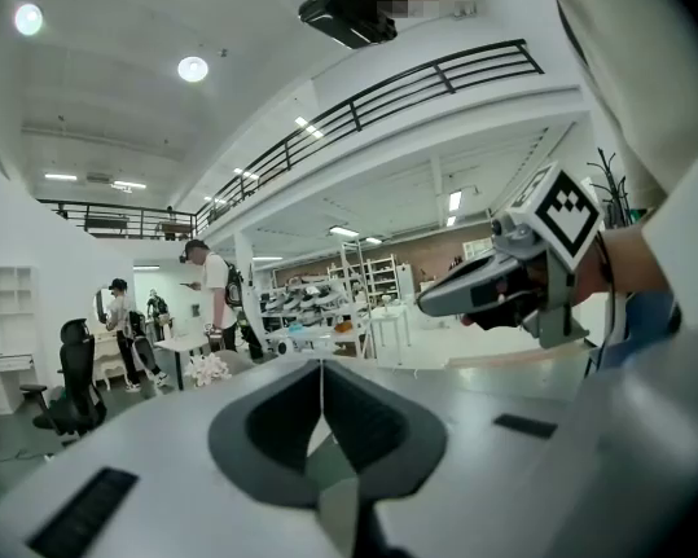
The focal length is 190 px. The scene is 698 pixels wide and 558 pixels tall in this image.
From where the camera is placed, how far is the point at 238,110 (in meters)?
3.092

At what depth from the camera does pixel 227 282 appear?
5.097 feet

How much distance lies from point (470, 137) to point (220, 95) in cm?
532.3

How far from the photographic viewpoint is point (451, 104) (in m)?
1.546

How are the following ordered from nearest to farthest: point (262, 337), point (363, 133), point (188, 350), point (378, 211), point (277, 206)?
point (188, 350)
point (363, 133)
point (277, 206)
point (262, 337)
point (378, 211)

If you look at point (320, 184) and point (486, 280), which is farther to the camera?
point (320, 184)

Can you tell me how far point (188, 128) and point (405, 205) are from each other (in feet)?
20.808

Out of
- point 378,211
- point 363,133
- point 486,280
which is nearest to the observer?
point 486,280

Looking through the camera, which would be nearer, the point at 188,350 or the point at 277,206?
the point at 188,350

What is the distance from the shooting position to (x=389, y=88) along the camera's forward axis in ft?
6.763

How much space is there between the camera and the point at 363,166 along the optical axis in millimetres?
2129

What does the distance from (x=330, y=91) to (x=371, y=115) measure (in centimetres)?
112.5

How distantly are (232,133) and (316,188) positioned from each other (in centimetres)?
330.7

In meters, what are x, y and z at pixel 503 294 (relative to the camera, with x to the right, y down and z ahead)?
(0.138, 0.016, 0.155)

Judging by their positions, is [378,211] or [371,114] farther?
[378,211]

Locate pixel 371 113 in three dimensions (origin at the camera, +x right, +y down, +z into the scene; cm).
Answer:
(38.2, -232.9, 222.4)

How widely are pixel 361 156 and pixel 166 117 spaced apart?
5.512m

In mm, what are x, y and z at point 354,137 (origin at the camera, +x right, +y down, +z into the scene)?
(106, -1727, 2052)

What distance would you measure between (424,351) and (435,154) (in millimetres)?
3001

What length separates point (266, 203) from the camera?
288.7 centimetres

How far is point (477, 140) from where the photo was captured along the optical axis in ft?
5.582

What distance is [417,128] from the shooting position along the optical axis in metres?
1.808

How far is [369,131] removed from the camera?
77.44 inches
